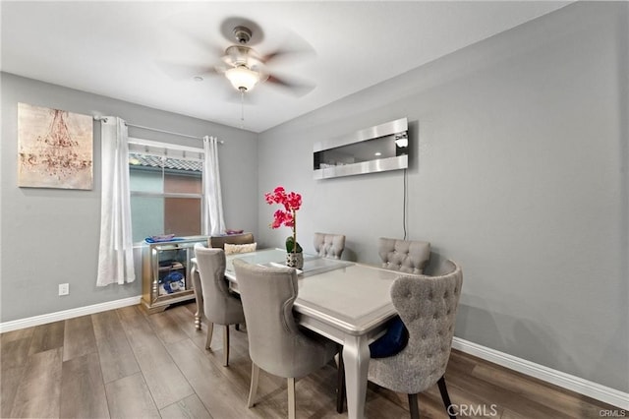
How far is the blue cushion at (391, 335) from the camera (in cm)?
133.4
